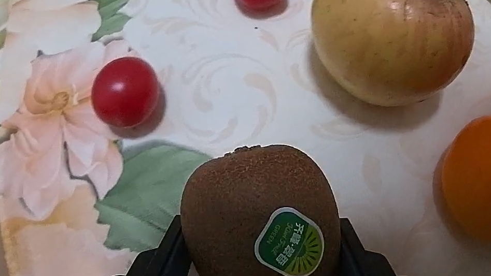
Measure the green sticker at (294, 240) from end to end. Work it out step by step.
True size ≈ 1.7 cm
Opposite edges: (276, 271), (308, 218)
Size in the image = √((308 - 276)² + (271 - 218)²) = 62 px
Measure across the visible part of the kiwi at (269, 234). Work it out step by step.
True size ≈ 4.7 cm
Opposite edges: (194, 264), (337, 209)
Size in the image = √((337 - 194)² + (264 - 209)²) = 153 px
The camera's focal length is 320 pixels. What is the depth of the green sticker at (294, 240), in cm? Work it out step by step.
Distance from the camera = focal length · true size / size in the image = 320 · 1.7 / 62 = 8.8 cm
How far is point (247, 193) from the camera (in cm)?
8.9
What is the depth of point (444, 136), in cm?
14.4
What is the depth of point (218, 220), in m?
0.087
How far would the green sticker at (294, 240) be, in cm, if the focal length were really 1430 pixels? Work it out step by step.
Distance from the camera = focal length · true size / size in the image = 1430 · 1.7 / 62 = 39.2 cm
